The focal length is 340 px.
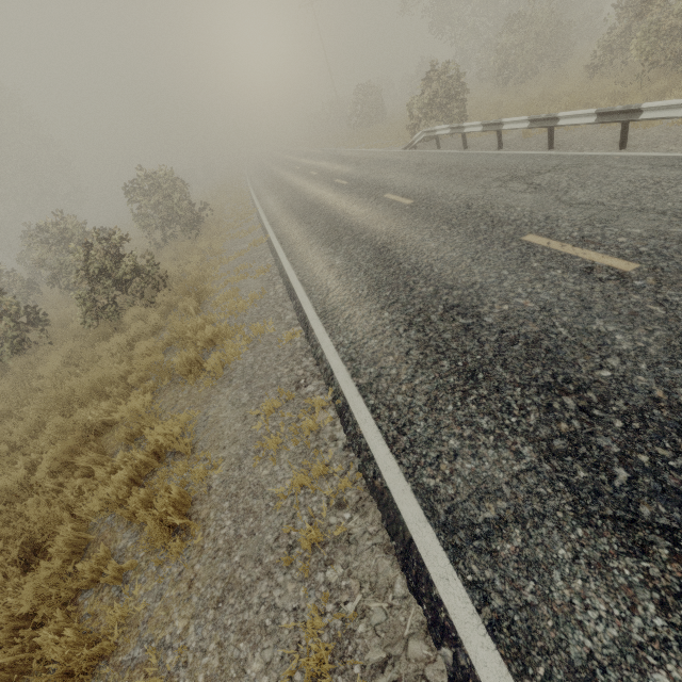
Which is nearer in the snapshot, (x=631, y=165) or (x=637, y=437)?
(x=637, y=437)

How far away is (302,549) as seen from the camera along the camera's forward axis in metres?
3.05

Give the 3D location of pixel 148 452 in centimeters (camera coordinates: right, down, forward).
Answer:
(-268, 155, 476)

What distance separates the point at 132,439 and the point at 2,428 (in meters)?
3.96

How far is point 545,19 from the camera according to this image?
56.5ft

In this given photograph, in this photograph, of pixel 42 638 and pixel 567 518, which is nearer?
pixel 567 518

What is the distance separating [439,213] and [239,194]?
22192 mm

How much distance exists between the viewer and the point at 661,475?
234 centimetres

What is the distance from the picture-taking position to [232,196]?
25781mm

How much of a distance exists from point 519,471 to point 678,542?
92 centimetres

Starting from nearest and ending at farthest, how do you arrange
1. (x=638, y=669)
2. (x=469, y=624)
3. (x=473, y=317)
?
1. (x=638, y=669)
2. (x=469, y=624)
3. (x=473, y=317)

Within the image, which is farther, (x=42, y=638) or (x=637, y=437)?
(x=42, y=638)

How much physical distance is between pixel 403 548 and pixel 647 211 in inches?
223

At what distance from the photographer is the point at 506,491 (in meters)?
2.64

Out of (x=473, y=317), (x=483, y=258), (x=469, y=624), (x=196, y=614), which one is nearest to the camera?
(x=469, y=624)

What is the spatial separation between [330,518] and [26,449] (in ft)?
18.9

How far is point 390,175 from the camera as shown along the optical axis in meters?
12.3

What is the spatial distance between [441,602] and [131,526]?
3.52m

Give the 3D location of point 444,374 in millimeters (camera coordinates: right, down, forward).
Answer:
(1162, 375, 3812)

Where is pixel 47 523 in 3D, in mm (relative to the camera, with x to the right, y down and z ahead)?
(-3716, 2313, 4316)

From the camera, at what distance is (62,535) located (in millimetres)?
4176

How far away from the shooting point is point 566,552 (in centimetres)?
222

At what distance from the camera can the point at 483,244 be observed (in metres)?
5.76
